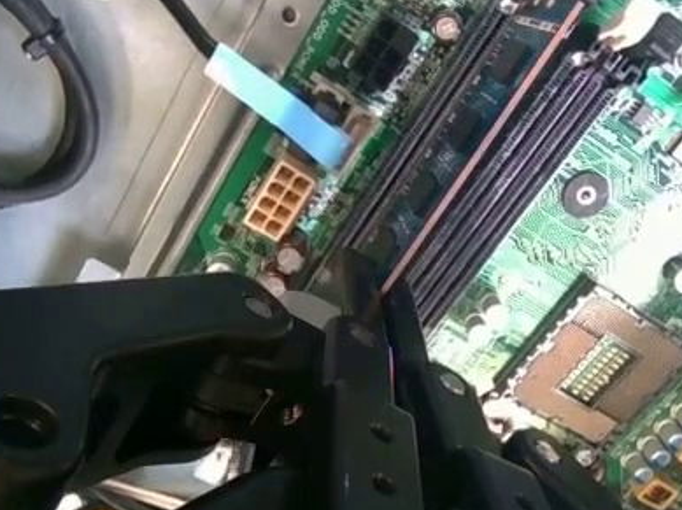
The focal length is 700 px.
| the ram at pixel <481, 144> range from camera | 0.169 metres |
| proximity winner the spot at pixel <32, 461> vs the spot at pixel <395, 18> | the spot at pixel <32, 461> |
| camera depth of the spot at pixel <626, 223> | 0.182 metres |
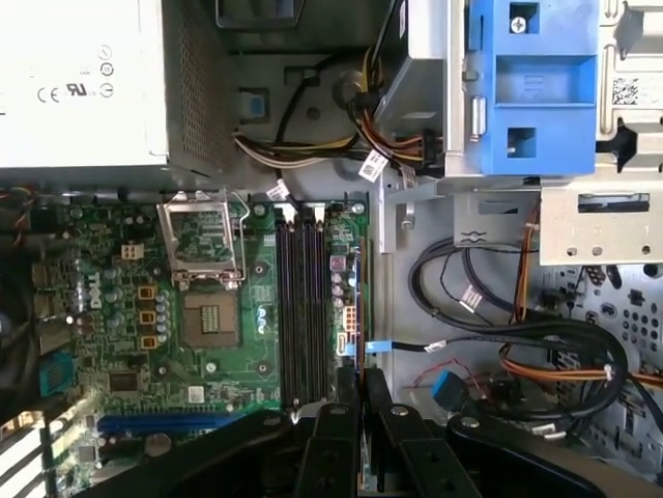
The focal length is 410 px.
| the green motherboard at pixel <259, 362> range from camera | 0.307 metres |
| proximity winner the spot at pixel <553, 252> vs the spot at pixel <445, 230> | the spot at pixel <553, 252> |
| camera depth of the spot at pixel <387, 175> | 0.302 metres |
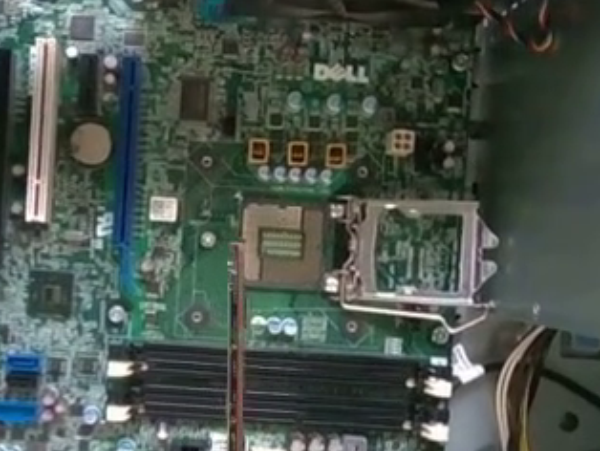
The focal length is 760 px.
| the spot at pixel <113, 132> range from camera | 0.357 metres |
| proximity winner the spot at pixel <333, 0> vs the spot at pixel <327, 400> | the spot at pixel <333, 0> |
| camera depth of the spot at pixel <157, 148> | 0.361 metres |
